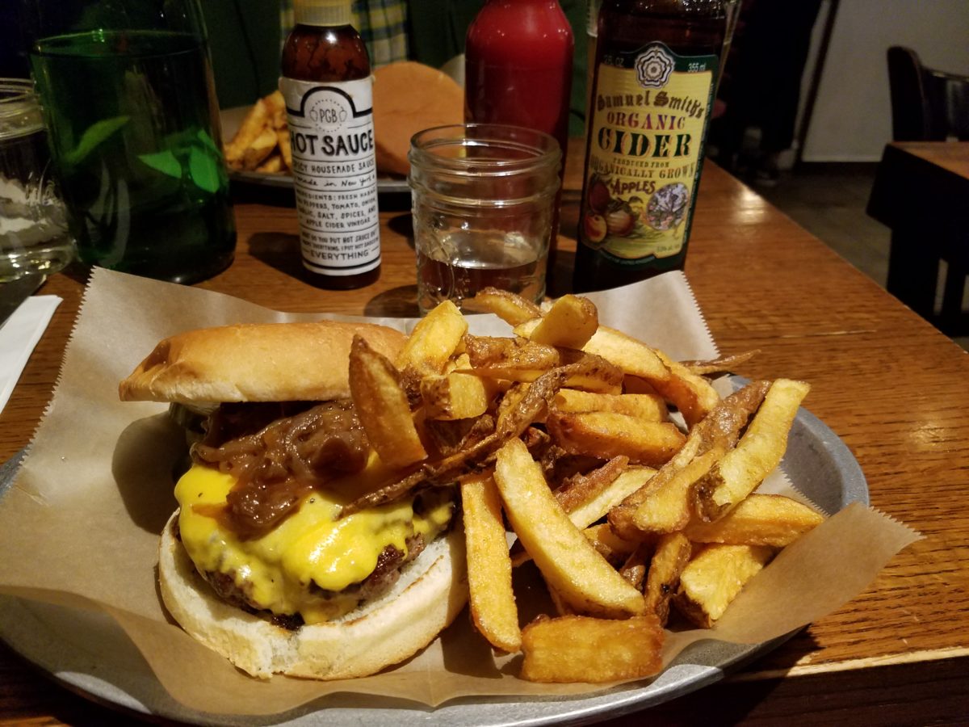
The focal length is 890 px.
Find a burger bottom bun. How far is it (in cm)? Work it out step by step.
Position in the image: (329, 639)
Opposite edges: (178, 621), (460, 610)
Size in pixels = √((460 − 178)² + (621 − 610)²) = 282 px
Real size ≈ 9.8 cm
Distance from the camera = focal length × real size ÷ size in pixels = 890 × 9.8 ÷ 282 = 30.9 cm
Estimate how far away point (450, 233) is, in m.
0.496
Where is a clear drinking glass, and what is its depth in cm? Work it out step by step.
Position in the image: (481, 209)
Opposite edges: (460, 304), (495, 124)
Size in pixels = √((495 − 460)² + (304 − 124)²) = 183 px
Real size ≈ 10.0 cm
Distance from the camera = focal length × real size ÷ size in pixels = 890 × 10.0 ÷ 183 = 48.6 cm
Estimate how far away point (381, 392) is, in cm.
29.0
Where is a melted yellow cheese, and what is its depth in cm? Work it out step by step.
Position in the image: (297, 544)
Opposite edges: (181, 539), (445, 527)
Size in pixels = √((445 − 181)² + (539 − 527)²) = 264 px
Real size ≈ 9.0 cm
Distance from the camera = focal length × real size ÷ size in pixels = 890 × 9.0 ÷ 264 = 30.3 cm
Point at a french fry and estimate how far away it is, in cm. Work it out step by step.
Position in the image: (488, 563)
Opposite edges: (476, 474), (504, 650)
Size in pixels = √((504 − 476)² + (650 − 474)²) = 178 px
Real size ≈ 6.1 cm
Distance from the camera = focal length × real size ÷ size in pixels = 890 × 6.1 ÷ 178 = 30.5 cm
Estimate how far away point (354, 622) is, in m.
0.308
